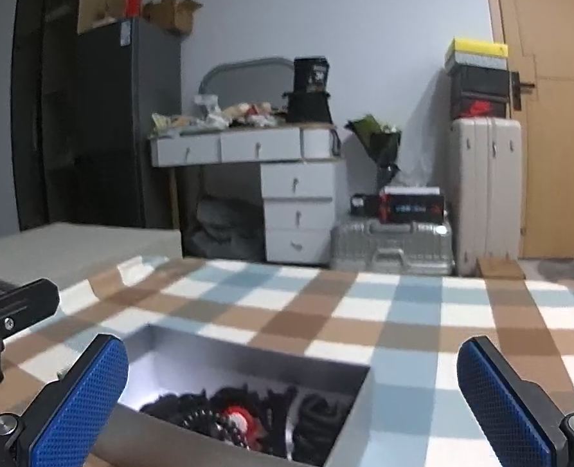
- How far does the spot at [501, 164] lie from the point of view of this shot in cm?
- 144 centimetres
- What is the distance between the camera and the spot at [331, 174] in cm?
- 173 centimetres
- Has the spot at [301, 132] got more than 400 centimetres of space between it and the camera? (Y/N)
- N
